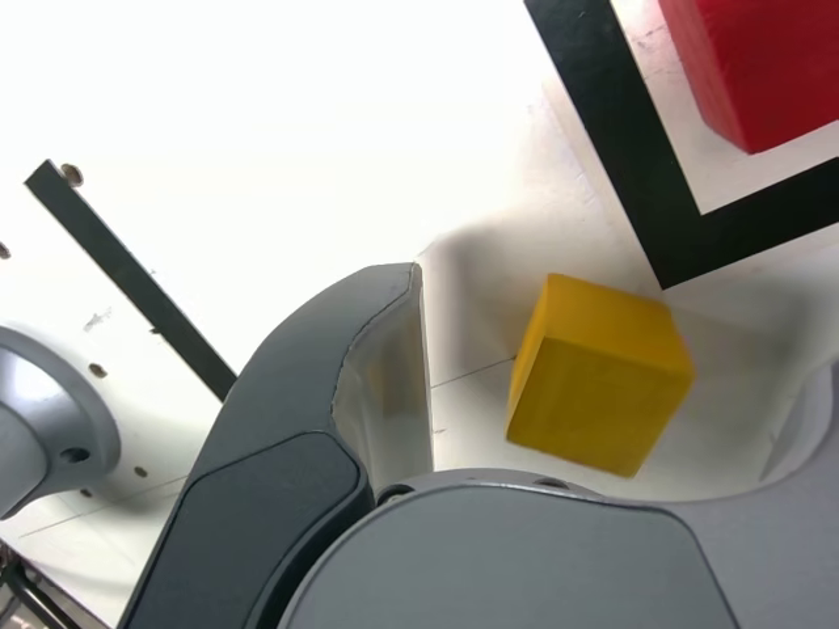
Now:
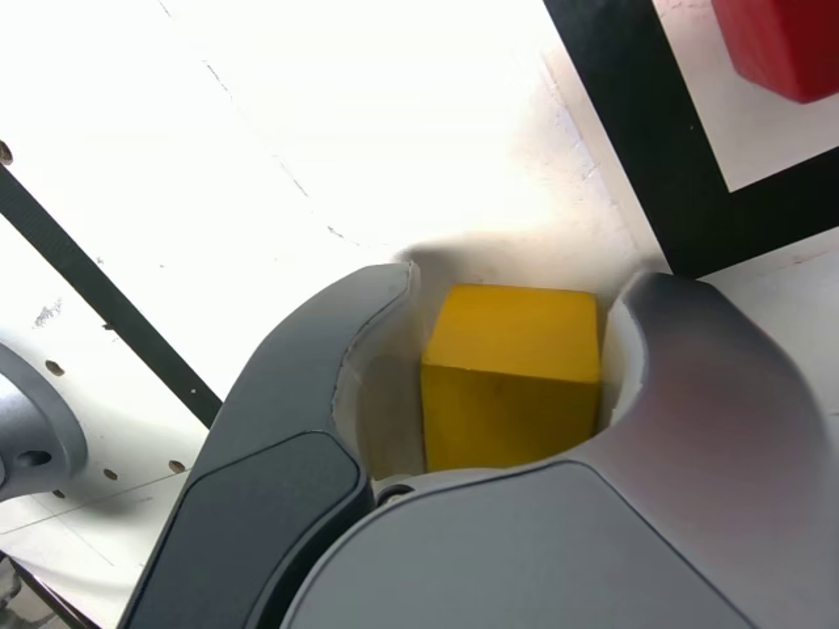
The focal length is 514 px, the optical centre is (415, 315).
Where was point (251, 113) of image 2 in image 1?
[305, 146]
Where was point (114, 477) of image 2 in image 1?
[144, 474]
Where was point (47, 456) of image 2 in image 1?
[86, 453]
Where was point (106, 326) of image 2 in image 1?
[153, 331]
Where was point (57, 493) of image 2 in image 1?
[84, 492]
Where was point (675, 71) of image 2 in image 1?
[657, 120]
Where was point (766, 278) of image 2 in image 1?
[732, 284]
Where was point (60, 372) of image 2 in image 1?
[103, 375]
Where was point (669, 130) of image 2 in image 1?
[653, 165]
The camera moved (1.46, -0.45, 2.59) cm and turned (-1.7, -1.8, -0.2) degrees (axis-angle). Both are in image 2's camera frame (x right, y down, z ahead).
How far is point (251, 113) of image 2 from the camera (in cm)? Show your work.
Same point in image 1: (305, 146)
Lens distortion: small
Without the rotation = (305, 146) rotated by (1.7, 1.8, 0.2) degrees = (321, 130)
Shift in x = 321 - 251 = 70 px
Pixels from centre = 321 - 415 = -94 px
Depth = (focal length * move right - pixels from centre * move ahead) / shift = (514 * 1.46 - (-94) * 2.59) / 70 = (750.44 - (-243.46)) / 70 = 993.9 / 70 = 14.2 cm
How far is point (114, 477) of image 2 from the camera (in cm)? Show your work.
Same point in image 1: (144, 474)
Lens distortion: small
Without the rotation = (144, 474) rotated by (1.7, 1.8, 0.2) degrees = (166, 454)
Shift in x = 166 - 114 = 52 px
Pixels from centre = 166 - 415 = -249 px
Depth = (focal length * move right - pixels from centre * move ahead) / shift = (514 * 1.46 - (-249) * 2.59) / 52 = (750.44 - (-644.91)) / 52 = 1395.35 / 52 = 26.8 cm
